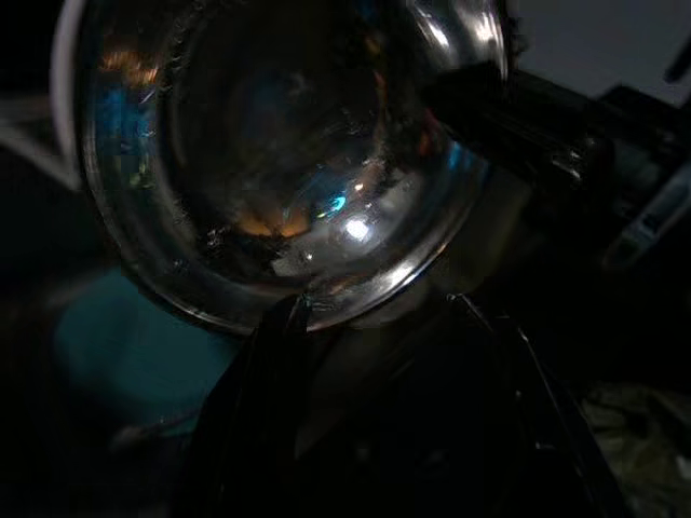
the spot at (x=34, y=370) depth estimate: 39 cm.
the spot at (x=274, y=44) or the spot at (x=22, y=132) farther away: The spot at (x=22, y=132).
camera proximity the spot at (x=96, y=321) vs the spot at (x=483, y=318): The spot at (x=483, y=318).
